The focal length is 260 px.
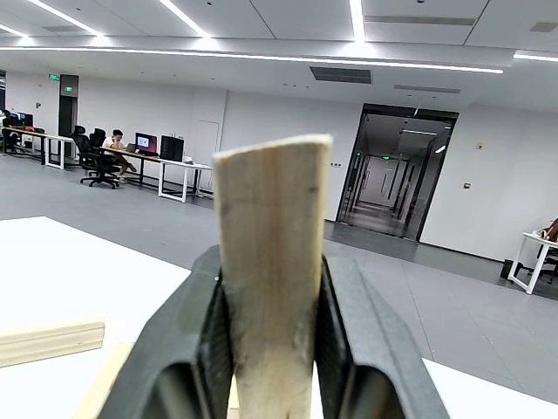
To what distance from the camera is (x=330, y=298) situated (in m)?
0.065

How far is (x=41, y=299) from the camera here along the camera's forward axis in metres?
0.373

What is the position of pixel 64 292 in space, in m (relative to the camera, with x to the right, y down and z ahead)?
(-0.322, 0.101, 0.400)

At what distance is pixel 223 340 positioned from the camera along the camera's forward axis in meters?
0.066

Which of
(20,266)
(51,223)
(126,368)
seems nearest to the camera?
(126,368)

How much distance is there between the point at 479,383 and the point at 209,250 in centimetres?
49.1

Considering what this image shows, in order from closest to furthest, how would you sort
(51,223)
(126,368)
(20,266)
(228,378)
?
(126,368) < (228,378) < (20,266) < (51,223)

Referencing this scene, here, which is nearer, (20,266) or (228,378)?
(228,378)

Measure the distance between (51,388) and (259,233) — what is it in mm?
316

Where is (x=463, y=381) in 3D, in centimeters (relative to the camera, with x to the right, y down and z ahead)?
(27.0, 22.5, 38.3)

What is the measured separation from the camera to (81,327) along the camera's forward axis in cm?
30.5

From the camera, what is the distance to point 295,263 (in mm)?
64

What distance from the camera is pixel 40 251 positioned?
1.675 feet

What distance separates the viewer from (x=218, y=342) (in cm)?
6.2

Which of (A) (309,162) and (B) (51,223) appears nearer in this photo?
(A) (309,162)

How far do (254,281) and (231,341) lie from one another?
2.0cm

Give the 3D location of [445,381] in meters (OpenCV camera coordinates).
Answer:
(0.239, 0.222, 0.377)

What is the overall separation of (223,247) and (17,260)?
59.6 cm

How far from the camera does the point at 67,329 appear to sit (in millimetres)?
297

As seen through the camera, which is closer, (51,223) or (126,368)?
(126,368)

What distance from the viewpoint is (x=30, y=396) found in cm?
23.3

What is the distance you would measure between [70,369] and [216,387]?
0.311m
